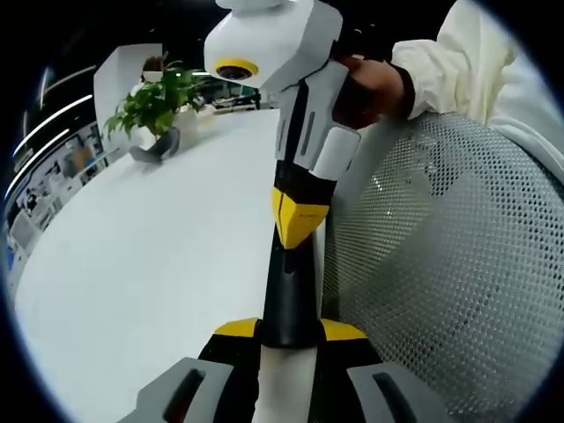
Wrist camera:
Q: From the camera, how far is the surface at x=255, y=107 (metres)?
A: Its depth is about 1.586 m.
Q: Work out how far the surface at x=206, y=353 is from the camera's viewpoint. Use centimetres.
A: Around 6.4 cm.
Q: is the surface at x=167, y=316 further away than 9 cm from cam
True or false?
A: true
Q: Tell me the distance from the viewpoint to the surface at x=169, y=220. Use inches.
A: Approximately 8.9 in.
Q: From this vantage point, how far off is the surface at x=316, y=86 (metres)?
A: 0.082 m, roughly.
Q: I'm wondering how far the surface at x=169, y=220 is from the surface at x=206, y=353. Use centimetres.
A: Approximately 22.2 cm.
